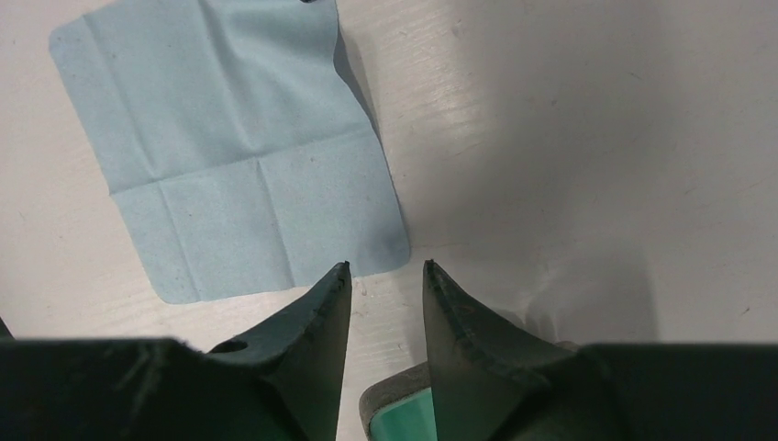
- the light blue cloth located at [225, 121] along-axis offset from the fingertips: 0.058 m
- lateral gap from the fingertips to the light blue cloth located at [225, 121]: Left 0.068 m
